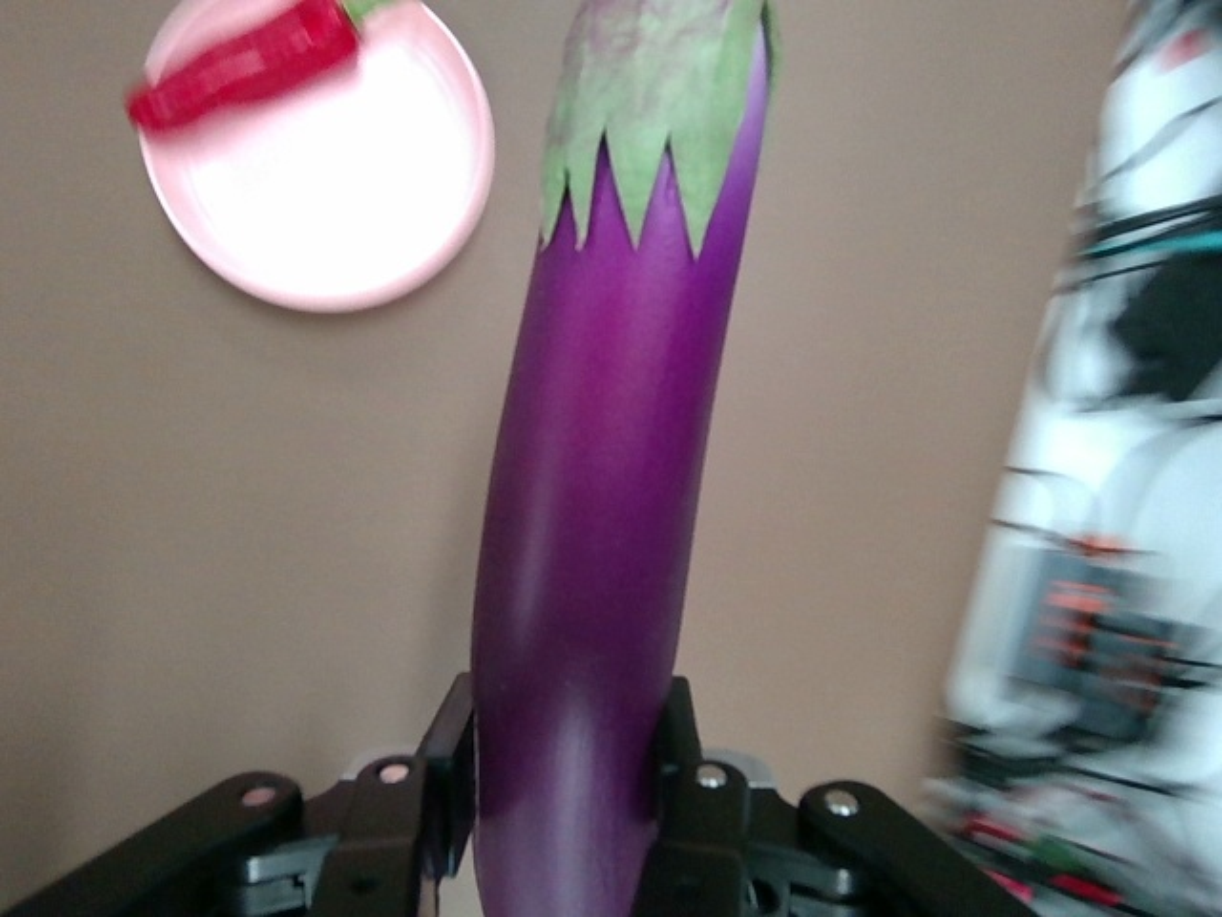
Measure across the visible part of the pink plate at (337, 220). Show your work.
Physical span ≈ 19.3 cm
Edges: (197, 253), (487, 102)
Apparent span = √((487 - 197)² + (253 - 102)²) = 327 px
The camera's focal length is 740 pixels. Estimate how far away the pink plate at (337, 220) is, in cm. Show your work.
Distance from the camera = focal length × physical span / apparent span = 740 × 19.3 / 327 = 43.7 cm
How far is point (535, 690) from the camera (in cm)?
12.5
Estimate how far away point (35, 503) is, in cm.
44.5
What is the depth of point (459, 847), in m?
0.132
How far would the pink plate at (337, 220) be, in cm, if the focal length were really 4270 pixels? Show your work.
Distance from the camera = focal length × physical span / apparent span = 4270 × 19.3 / 327 = 252.0 cm
